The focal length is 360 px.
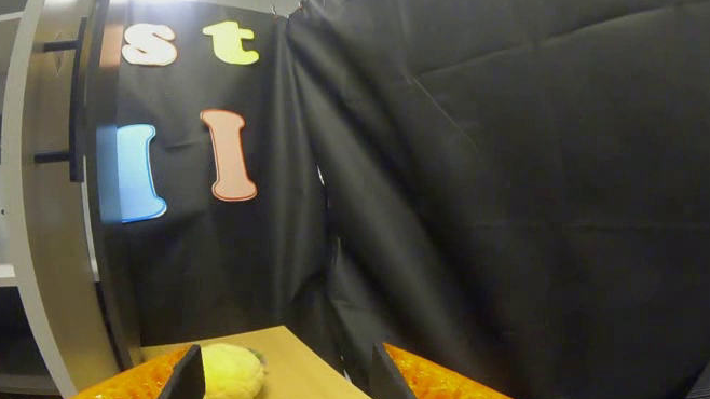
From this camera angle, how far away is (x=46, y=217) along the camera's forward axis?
184 mm

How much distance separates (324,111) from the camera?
44.84 inches

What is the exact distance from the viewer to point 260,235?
3.259 feet

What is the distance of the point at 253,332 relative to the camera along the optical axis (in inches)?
35.42

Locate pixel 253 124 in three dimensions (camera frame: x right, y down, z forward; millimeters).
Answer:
(-326, -281, 1061)

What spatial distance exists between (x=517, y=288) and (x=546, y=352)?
0.571 ft

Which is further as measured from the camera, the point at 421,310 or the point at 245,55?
the point at 245,55

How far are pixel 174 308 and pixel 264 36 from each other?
3.925 ft

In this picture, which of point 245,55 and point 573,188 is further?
point 245,55

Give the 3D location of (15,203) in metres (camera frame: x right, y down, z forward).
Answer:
(-0.205, 0.002, 0.134)

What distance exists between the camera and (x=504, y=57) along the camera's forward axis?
0.613 metres

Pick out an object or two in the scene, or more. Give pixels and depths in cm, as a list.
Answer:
- round fluffy yellow coaster (230, 377): 49.7 cm

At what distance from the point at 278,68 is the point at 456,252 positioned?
38.95 inches

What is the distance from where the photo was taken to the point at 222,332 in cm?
87.7

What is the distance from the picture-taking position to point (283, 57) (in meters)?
1.247

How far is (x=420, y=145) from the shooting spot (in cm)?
81.1

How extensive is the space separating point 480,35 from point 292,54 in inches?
33.71
